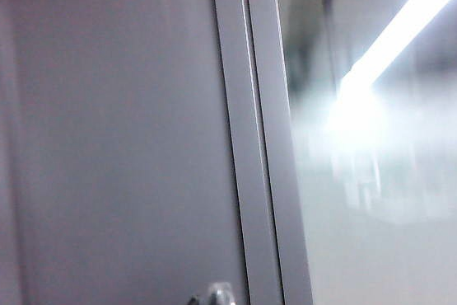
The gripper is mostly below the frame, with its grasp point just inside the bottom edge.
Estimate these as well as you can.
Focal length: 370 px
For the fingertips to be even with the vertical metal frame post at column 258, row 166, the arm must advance 20.5 centimeters.
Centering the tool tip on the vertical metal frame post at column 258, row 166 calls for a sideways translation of 1.9 centimeters right.
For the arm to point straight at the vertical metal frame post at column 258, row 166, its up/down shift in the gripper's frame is 9.3 centimeters down.
